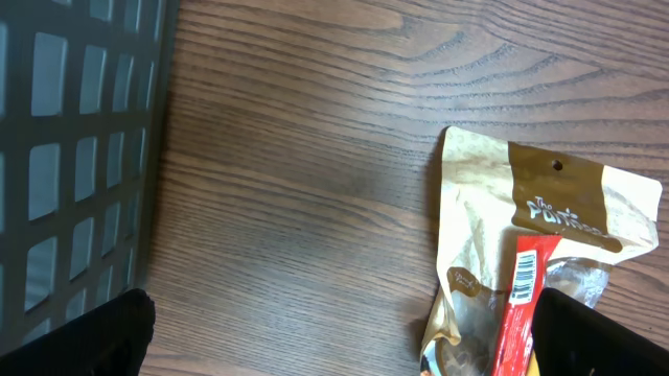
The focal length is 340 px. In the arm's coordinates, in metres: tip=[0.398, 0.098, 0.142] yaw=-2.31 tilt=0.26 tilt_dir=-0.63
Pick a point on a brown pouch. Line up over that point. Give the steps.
Brown pouch: at (521, 189)
Going straight down, the gripper lands at: (340, 195)
Error right in the image ≈ 0.114 m
Error up in the image ≈ 0.012 m
Image right, in the arm's axes = (cos(yaw), sin(yaw)) = (cos(-2.31), sin(-2.31)) = (-0.674, -0.739)
Image up, in the arm's axes = (-sin(yaw), cos(yaw)) = (0.739, -0.674)
Move = error right * image right + error up * image up = 0.114 * (-0.674, -0.739) + 0.012 * (0.739, -0.674) = (-0.068, -0.092) m
Target = tip + move = (0.398, 0.098) + (-0.068, -0.092) = (0.330, 0.006) m
Distance to move = sqrt((-0.068)^2 + (-0.092)^2) = 0.114 m
Lined up to begin with (within 0.02 m)? 0.114 >= 0.02, so no
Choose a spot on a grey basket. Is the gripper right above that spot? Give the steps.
Grey basket: at (87, 47)
Going straight down, the gripper lands at: (340, 195)
Error right in the image ≈ -0.105 m
Error up in the image ≈ 0.080 m
Image right, in the arm's axes = (cos(yaw), sin(yaw)) = (cos(-2.31), sin(-2.31)) = (-0.674, -0.739)
Image up, in the arm's axes = (-sin(yaw), cos(yaw)) = (0.739, -0.674)
Move = error right * image right + error up * image up = -0.105 * (-0.674, -0.739) + 0.080 * (0.739, -0.674) = (0.130, 0.024) m
Target = tip + move = (0.398, 0.098) + (0.130, 0.024) = (0.528, 0.122) m
Distance to move = sqrt(0.130^2 + 0.024^2) = 0.132 m
Lined up (within 0.02 m)? 0.132 >= 0.02, so no
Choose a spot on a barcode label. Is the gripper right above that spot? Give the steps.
Barcode label: at (526, 259)
Going straight down, the gripper lands at: (340, 195)
Error right in the image ≈ 0.110 m
Error up in the image ≈ -0.026 m
Image right, in the arm's axes = (cos(yaw), sin(yaw)) = (cos(-2.31), sin(-2.31)) = (-0.674, -0.739)
Image up, in the arm's axes = (-sin(yaw), cos(yaw)) = (0.739, -0.674)
Move = error right * image right + error up * image up = 0.110 * (-0.674, -0.739) + (-0.026) * (0.739, -0.674) = (-0.093, -0.064) m
Target = tip + move = (0.398, 0.098) + (-0.093, -0.064) = (0.305, 0.034) m
Distance to move = sqrt((-0.093)^2 + (-0.064)^2) = 0.113 m
Lined up (within 0.02 m)? 0.113 >= 0.02, so no
